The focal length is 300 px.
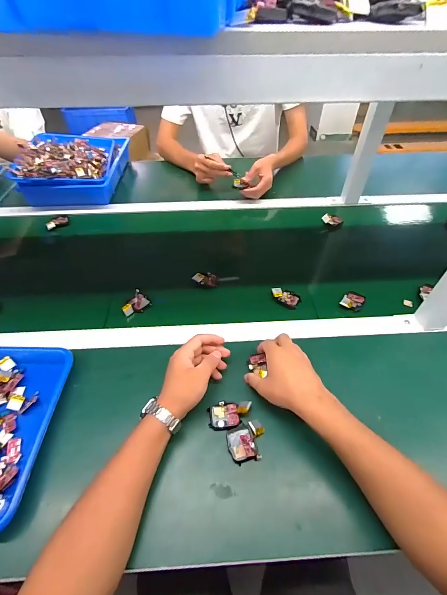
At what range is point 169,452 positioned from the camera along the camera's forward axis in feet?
1.326

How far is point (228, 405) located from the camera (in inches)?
17.71

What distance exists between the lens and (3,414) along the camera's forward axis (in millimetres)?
434

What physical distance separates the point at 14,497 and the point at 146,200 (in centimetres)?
96.8

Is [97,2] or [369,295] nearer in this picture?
[97,2]

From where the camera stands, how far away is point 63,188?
0.791m

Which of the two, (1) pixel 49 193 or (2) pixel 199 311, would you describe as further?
(1) pixel 49 193

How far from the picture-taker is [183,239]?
2.730 ft

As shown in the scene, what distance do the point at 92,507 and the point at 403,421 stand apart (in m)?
0.638

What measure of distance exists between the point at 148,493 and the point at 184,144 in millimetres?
1025

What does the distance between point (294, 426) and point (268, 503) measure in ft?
0.336

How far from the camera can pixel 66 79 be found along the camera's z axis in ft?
0.893

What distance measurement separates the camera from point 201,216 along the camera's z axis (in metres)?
0.828

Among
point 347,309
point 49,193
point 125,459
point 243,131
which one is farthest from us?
point 243,131

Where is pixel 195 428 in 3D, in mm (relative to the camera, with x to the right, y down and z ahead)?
(-41, 189, 428)

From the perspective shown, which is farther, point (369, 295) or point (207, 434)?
point (369, 295)

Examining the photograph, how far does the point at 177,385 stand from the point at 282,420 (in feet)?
0.543

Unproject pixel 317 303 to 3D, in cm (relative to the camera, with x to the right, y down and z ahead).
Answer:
(18.5, 1.2, 58.2)

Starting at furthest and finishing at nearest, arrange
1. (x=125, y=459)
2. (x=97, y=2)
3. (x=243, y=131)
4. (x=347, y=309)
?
(x=243, y=131), (x=347, y=309), (x=125, y=459), (x=97, y=2)

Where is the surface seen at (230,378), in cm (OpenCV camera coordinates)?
(1.2, 13.1, 48.0)

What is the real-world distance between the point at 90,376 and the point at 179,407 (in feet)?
0.623

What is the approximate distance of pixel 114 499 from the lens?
33.9cm

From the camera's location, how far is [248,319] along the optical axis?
619 millimetres
